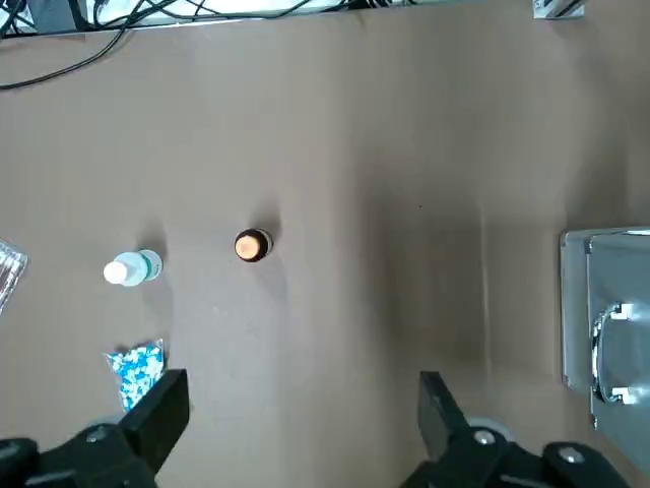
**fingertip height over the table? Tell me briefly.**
I'd estimate 0.449 m.

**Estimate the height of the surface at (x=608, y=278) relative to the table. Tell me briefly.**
It's 0.164 m up.

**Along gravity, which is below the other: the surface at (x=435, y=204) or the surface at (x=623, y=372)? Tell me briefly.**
The surface at (x=435, y=204) is lower.

